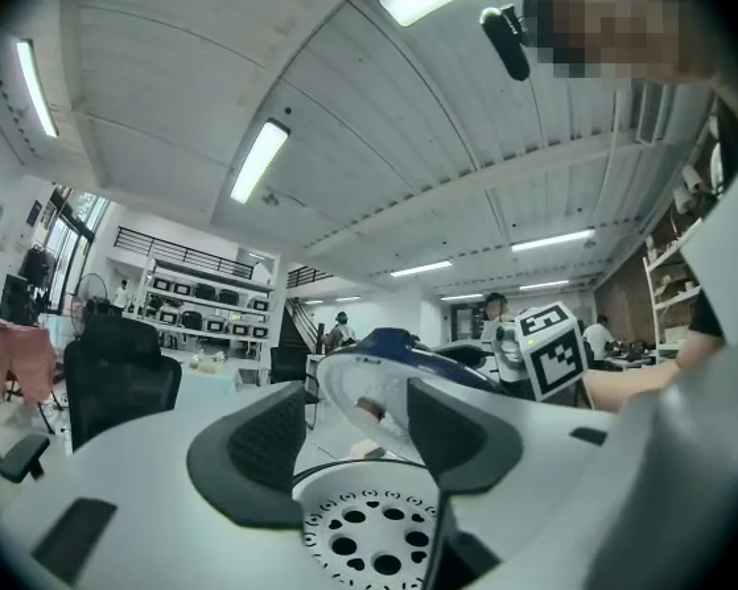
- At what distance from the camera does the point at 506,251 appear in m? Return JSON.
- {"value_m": 3.3}
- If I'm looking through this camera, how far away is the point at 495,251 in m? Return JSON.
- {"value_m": 3.3}
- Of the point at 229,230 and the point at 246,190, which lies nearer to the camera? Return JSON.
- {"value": "point at 246,190"}
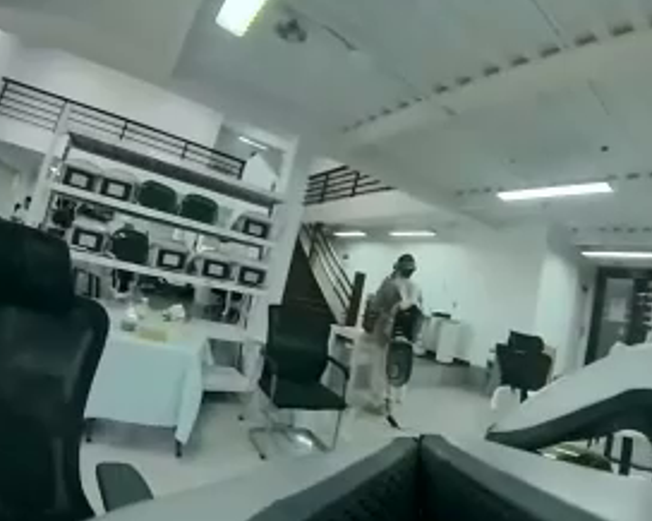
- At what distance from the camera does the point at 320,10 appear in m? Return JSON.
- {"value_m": 2.1}
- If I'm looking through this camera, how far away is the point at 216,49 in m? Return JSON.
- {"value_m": 2.8}
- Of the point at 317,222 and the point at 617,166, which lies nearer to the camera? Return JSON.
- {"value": "point at 617,166"}
